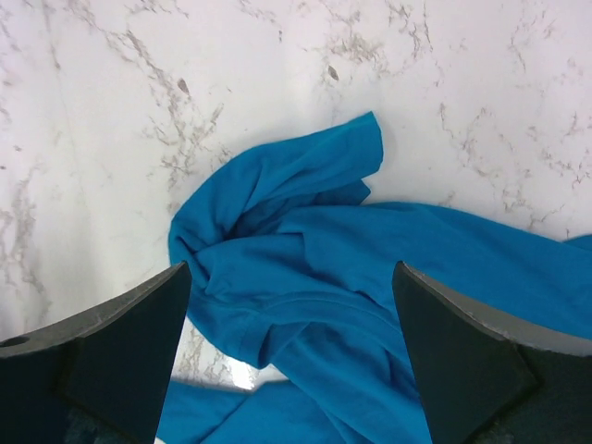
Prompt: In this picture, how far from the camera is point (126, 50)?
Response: The depth is 317 millimetres.

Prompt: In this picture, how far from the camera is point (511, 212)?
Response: The depth is 279 millimetres.

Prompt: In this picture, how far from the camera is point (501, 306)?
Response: The depth is 252 millimetres.

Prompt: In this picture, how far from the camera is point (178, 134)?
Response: The depth is 310 millimetres.

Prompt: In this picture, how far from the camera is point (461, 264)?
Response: The depth is 258 millimetres.

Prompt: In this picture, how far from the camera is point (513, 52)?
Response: The depth is 281 millimetres.

